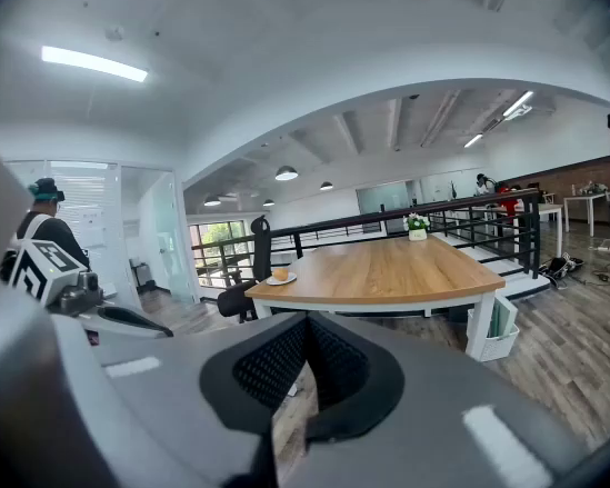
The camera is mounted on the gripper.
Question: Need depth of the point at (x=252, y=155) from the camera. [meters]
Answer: 4.586 meters.

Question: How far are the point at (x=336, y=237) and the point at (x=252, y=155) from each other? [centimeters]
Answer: 433.8 centimeters.

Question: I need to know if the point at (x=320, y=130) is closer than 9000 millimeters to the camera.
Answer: Yes.

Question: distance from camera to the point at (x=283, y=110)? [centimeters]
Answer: 154.1 centimeters.

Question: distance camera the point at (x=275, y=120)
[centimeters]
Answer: 160.7 centimeters.

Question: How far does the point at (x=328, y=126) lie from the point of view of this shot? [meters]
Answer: 3.939 meters.

